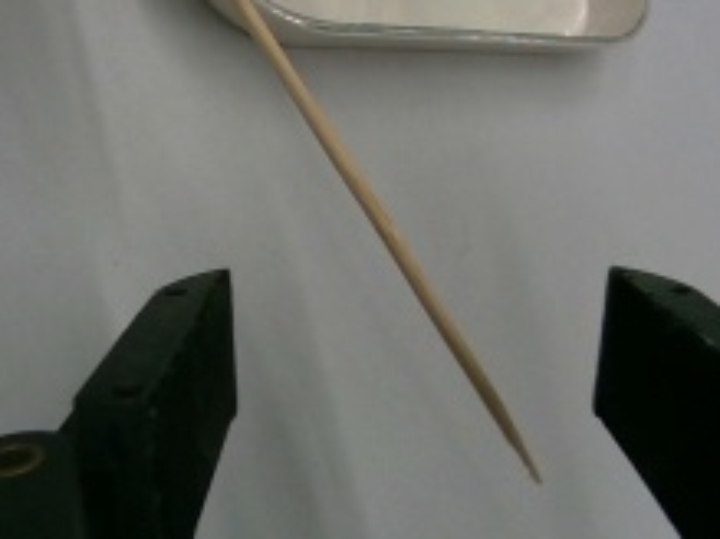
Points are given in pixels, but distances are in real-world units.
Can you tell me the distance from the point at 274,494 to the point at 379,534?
2.5 centimetres

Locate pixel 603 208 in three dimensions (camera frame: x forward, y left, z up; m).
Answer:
(0.209, -0.071, 0.018)

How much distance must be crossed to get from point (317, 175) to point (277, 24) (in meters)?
0.033

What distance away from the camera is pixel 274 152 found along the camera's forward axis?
15.7 cm

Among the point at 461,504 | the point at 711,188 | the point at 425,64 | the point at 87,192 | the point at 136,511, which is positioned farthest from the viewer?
the point at 711,188

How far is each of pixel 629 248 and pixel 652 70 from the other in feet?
0.233

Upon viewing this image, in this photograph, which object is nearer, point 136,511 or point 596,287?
point 136,511

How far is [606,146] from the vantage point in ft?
0.713

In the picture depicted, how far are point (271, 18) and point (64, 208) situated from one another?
56mm

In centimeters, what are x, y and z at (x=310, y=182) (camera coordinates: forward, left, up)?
(15.9, 1.1, 1.9)

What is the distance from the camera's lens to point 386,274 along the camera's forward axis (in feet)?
0.535

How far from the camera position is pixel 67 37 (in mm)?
139

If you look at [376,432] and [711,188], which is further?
[711,188]

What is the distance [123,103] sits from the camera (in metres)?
0.142

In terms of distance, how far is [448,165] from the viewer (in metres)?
0.182

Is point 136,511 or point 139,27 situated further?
point 139,27

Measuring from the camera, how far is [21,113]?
13.1 centimetres

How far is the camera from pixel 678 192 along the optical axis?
0.230 m

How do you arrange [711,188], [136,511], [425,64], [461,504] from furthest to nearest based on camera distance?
[711,188], [425,64], [461,504], [136,511]

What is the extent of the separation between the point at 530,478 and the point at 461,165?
0.079 metres

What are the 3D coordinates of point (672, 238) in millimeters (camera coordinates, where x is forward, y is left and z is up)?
(222, -97, 10)

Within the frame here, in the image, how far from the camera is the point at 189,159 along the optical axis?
146 mm
